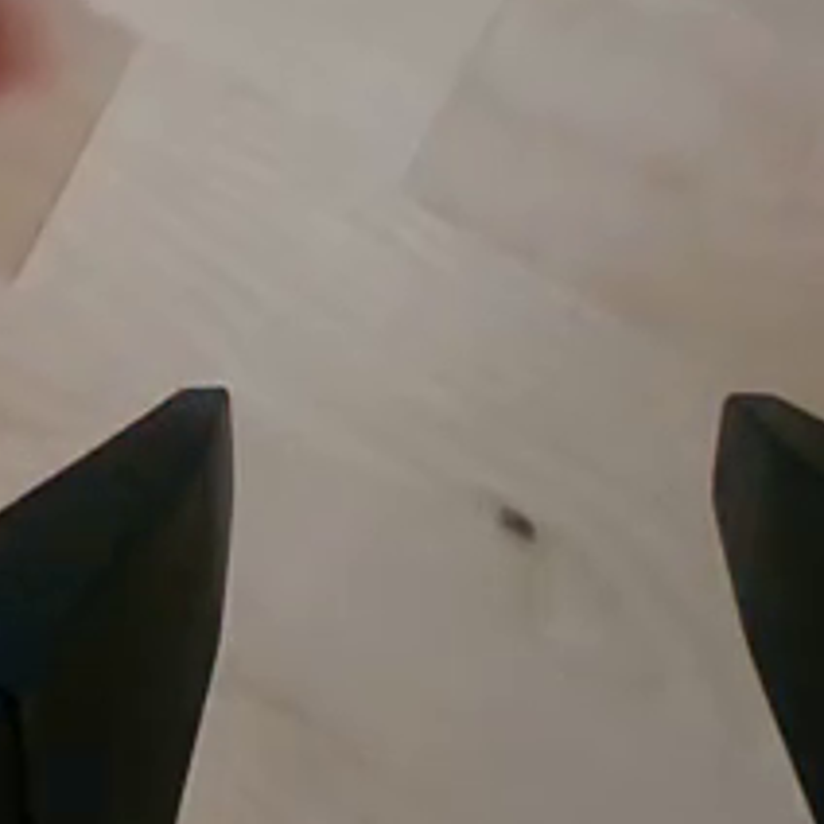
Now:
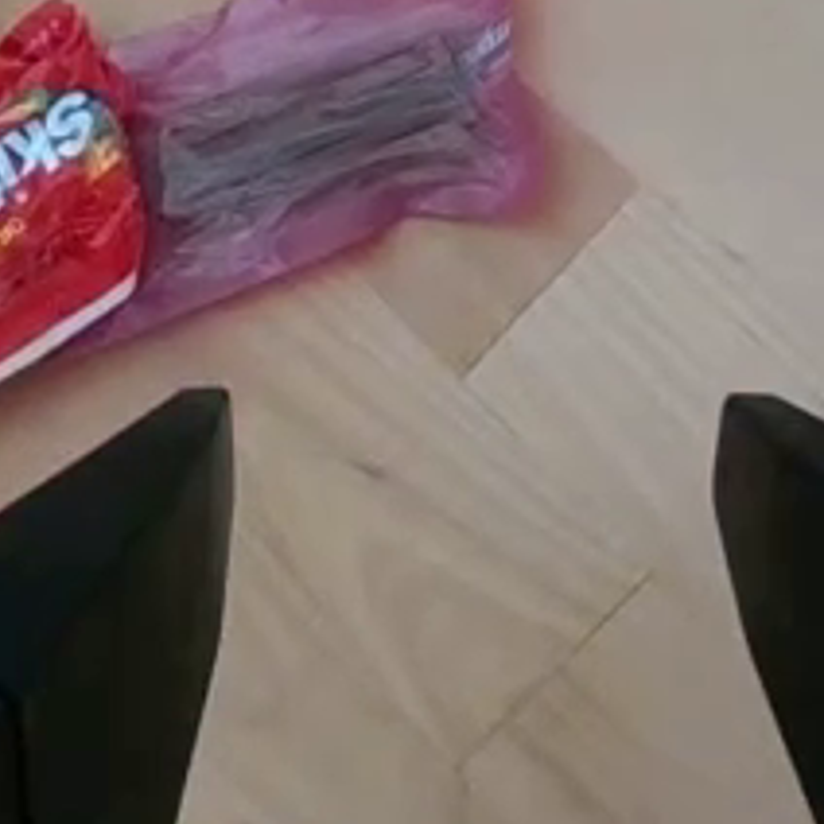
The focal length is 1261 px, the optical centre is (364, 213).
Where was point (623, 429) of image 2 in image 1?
[178, 294]
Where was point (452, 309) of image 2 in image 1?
out of view
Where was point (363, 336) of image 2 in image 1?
out of view
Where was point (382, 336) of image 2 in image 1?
out of view
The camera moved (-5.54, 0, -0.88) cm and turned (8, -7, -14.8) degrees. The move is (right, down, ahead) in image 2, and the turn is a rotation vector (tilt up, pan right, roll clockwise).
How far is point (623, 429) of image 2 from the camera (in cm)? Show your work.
Same point in image 1: (178, 294)
Lens distortion: small
Corrected for the turn = (178, 294) rotated by (-8, 7, 14.8) degrees = (293, 439)
Parallax in x = 293 - 623 = -330 px
Pixels from centre = 293 - 364 = -71 px
Depth = (focal length * move right - pixels from centre * move ahead) / parallax = (1261 * (-5.54) - (-71) * (-0.88)) / (-330) = (-6985.94 - 62.48) / (-330) = -7048.42 / (-330) = 21.4 cm
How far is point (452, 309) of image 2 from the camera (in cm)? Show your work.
Same point in image 1: out of view, so can't triangulate
Depth ≈ 22.9 cm
